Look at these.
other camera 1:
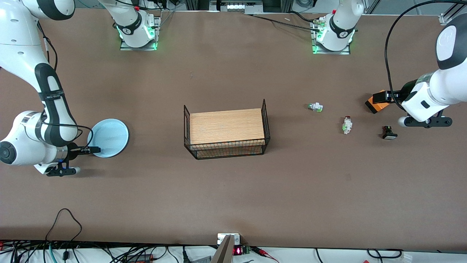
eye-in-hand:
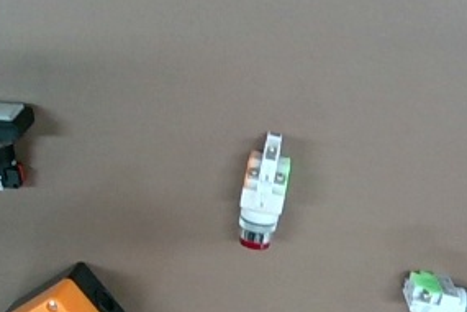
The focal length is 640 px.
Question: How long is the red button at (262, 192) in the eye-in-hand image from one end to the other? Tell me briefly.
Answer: At its longest, the red button at (262, 192) in the eye-in-hand image measures roughly 8.3 cm.

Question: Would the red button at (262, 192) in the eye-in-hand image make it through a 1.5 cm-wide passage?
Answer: No

